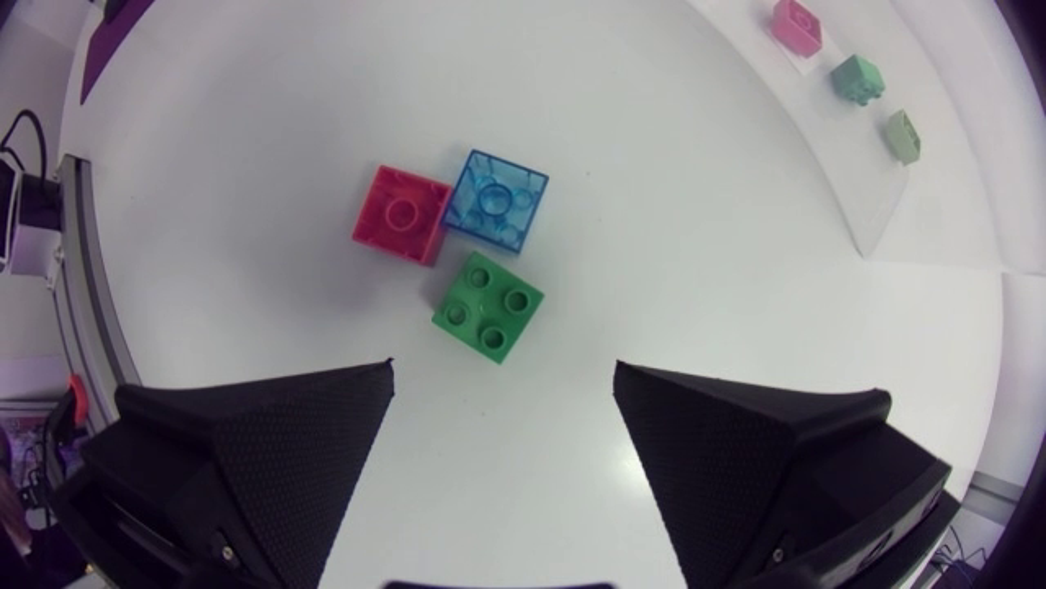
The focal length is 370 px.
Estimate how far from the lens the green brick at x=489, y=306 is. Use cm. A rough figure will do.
14 centimetres
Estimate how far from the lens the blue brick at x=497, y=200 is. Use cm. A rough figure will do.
14 centimetres
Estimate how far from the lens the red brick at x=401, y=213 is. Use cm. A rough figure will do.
14 centimetres
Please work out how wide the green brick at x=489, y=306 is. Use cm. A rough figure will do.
3 centimetres
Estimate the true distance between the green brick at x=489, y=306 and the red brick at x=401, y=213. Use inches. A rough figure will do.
2 inches
